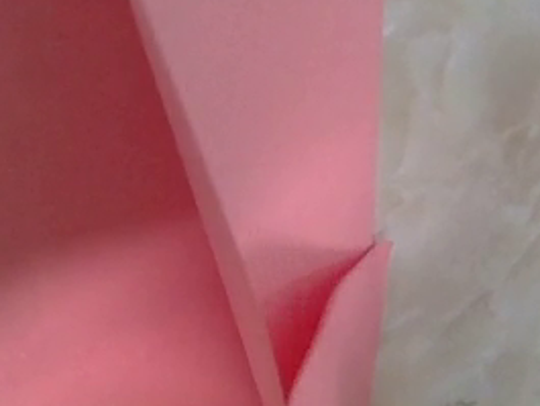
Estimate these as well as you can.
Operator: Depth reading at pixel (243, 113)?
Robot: around 4.8 inches
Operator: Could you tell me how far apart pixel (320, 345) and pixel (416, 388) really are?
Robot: around 1.8 inches
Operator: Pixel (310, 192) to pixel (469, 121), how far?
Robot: around 1.8 inches
